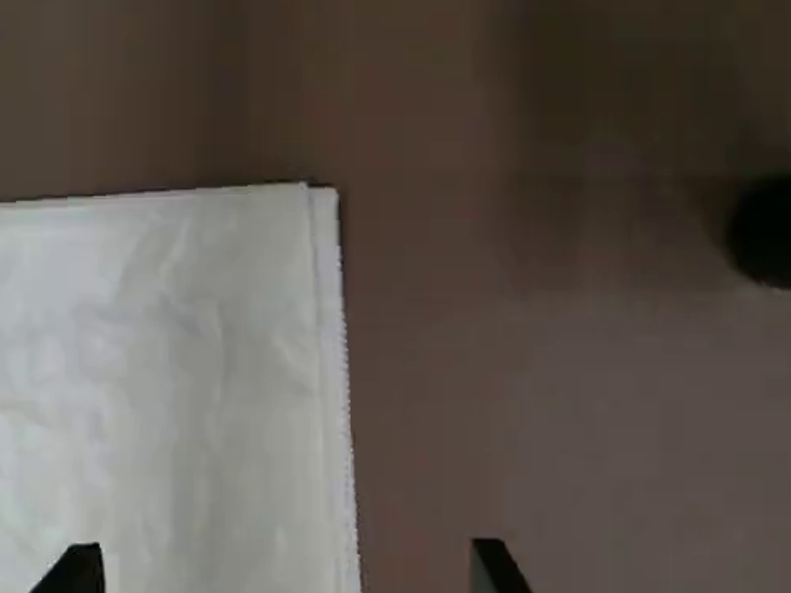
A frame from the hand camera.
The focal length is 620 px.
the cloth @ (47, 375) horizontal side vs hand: Left
